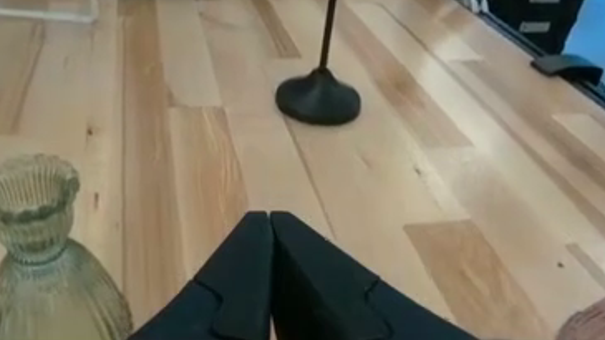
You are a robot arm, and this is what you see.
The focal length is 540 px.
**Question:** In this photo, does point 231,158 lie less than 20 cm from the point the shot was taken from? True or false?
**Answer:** False.

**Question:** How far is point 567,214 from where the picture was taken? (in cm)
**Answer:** It's roughly 36.6 cm from the lens.

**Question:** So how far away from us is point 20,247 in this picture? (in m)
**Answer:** Depth: 0.192 m.

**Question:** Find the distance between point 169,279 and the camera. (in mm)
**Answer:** It's 279 mm away.

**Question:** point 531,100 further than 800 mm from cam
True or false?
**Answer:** False.

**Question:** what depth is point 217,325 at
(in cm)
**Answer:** About 6.2 cm from the camera.

